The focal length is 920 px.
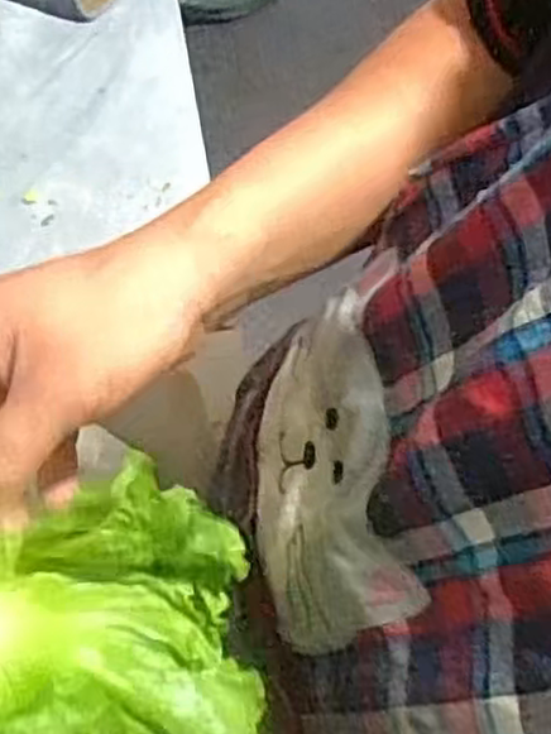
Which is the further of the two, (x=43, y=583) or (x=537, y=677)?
(x=43, y=583)

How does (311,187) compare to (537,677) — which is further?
(311,187)

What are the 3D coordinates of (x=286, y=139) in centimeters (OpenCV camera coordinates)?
(0.5, -9.9, 39.1)

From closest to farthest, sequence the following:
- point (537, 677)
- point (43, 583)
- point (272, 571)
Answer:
point (537, 677) < point (43, 583) < point (272, 571)

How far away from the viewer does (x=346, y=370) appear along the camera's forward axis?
1.182 ft

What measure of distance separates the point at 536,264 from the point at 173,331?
0.468 ft

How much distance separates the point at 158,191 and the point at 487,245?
1.585 ft

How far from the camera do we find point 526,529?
29.2 centimetres

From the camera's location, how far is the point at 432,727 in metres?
0.31

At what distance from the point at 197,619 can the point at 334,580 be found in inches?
2.31

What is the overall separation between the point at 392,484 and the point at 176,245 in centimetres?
12.2

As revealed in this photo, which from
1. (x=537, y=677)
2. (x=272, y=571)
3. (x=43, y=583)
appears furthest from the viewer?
(x=272, y=571)

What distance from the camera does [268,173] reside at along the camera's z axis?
383mm

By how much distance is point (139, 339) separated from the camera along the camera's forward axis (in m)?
0.35

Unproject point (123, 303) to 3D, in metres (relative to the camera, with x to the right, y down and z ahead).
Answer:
(-0.060, -0.025, 0.353)

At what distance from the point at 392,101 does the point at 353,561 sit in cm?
19.4

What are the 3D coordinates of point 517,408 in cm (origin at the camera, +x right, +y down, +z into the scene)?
(6.8, 1.0, 28.0)

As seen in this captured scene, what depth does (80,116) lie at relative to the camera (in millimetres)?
754

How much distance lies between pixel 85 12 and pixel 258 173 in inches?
19.80

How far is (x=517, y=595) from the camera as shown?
28.9 centimetres

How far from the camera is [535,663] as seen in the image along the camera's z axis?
28.1 centimetres

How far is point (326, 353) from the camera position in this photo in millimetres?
379
